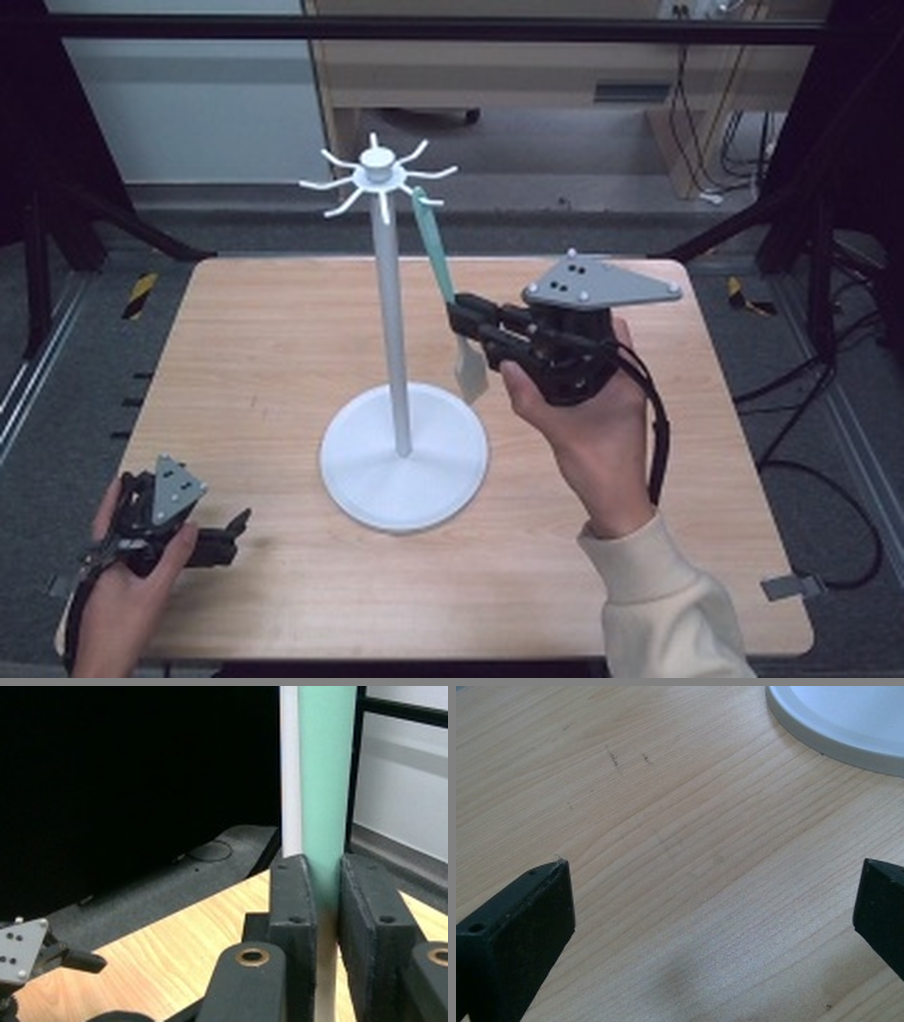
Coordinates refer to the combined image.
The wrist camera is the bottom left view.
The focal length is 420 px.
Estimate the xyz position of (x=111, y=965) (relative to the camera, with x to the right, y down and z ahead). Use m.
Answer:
(-0.140, 0.140, 0.549)

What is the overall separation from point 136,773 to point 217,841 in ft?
1.96

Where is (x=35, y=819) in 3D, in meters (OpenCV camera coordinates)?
(-0.566, -0.102, 1.376)

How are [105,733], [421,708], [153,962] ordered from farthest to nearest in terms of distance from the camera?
[105,733] → [421,708] → [153,962]

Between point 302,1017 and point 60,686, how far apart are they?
1365 mm

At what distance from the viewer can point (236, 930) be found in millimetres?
577

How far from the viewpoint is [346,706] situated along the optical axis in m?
0.08

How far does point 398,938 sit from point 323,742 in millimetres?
42

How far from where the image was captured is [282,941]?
75 millimetres

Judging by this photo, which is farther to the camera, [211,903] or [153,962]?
[211,903]

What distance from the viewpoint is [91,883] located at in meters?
1.58

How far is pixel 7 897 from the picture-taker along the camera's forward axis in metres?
1.43

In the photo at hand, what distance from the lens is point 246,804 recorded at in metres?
1.86

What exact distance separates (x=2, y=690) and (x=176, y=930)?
3.085 feet

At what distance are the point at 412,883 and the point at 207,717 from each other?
1.00m

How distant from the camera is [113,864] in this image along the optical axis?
5.240 ft

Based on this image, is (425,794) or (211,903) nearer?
(211,903)

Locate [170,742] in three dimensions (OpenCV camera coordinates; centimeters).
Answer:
(-18.1, -39.1, 153.1)

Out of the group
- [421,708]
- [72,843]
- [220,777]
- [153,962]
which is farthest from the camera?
[220,777]

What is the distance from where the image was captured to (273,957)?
0.07 m

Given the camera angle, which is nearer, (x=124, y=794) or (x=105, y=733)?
(x=105, y=733)

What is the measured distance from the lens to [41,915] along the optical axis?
4.991ft
